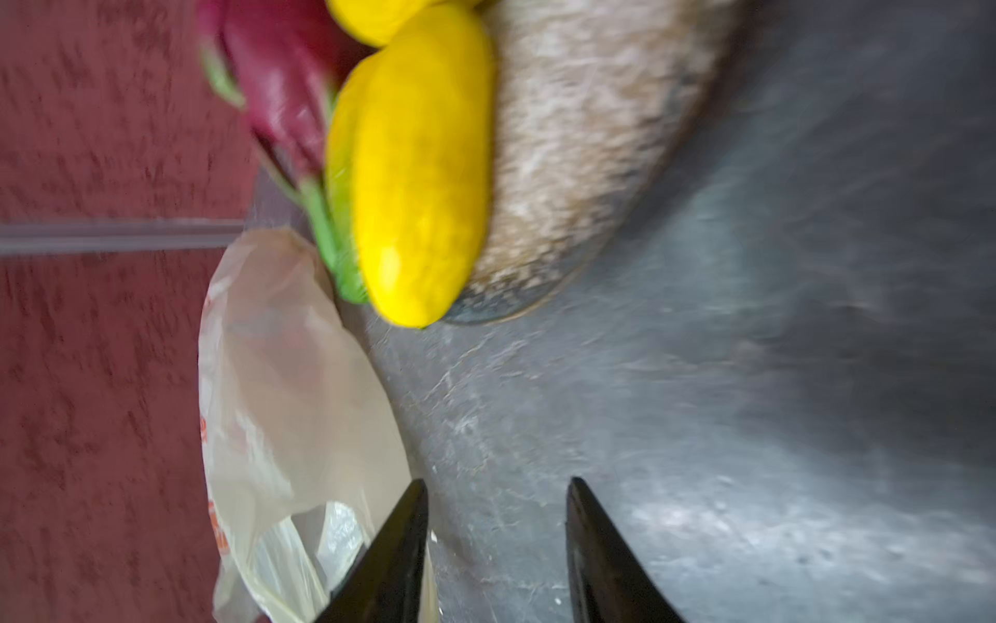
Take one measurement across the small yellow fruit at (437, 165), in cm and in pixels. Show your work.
Physical size ≈ 5.6 cm
Edges: (353, 162), (490, 167)
Apparent size = √((490 − 353)² + (167 − 162)²) = 137 px
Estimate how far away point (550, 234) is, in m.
0.139
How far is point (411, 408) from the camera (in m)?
0.272
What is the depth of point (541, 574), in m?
0.190
